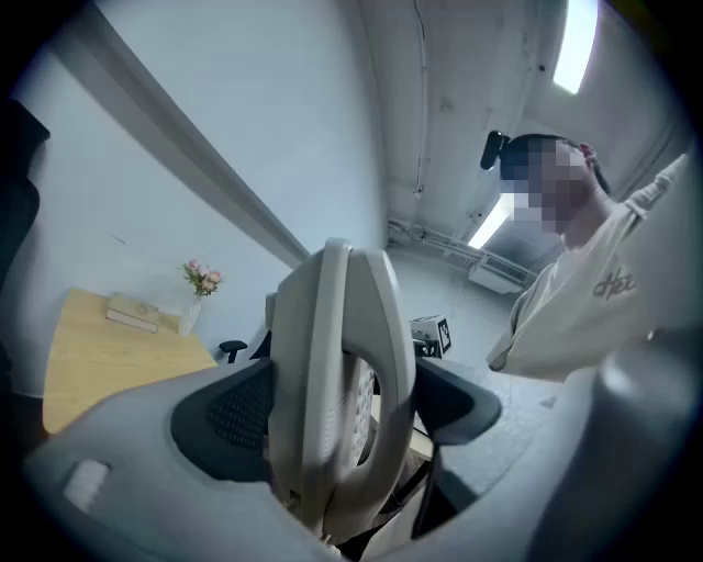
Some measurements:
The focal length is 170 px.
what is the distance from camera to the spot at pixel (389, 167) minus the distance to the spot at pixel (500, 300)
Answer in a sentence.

I'd say -0.91 m.

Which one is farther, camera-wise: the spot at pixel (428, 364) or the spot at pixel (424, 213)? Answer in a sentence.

The spot at pixel (424, 213) is further.

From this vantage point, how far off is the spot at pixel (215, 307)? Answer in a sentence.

The spot at pixel (215, 307) sits about 0.84 m away.

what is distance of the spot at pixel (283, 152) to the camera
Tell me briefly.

About 0.70 m.

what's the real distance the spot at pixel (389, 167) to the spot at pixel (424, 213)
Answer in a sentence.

It's about 0.94 m.

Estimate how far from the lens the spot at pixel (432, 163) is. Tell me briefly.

Approximately 1.61 m.

